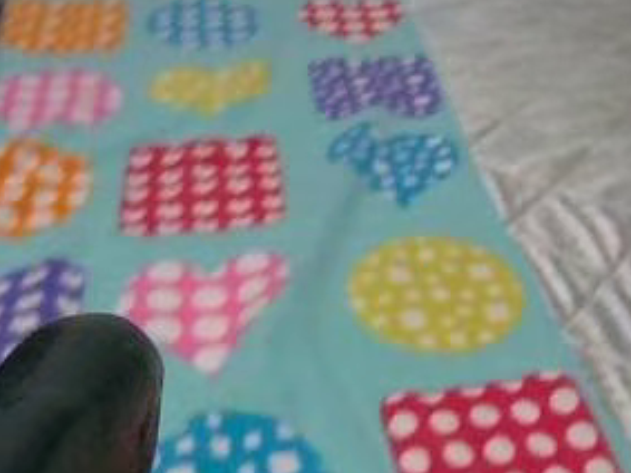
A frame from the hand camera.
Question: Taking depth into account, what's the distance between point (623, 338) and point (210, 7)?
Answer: Approximately 69 cm.

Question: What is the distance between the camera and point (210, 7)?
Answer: It's roughly 113 cm from the lens.

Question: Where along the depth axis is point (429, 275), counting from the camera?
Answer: Maybe 71 cm.

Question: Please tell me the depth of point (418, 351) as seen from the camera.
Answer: Its depth is about 64 cm.

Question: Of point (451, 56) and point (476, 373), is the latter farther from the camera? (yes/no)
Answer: no

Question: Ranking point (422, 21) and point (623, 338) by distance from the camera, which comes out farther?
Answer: Point (422, 21) lies farther out.

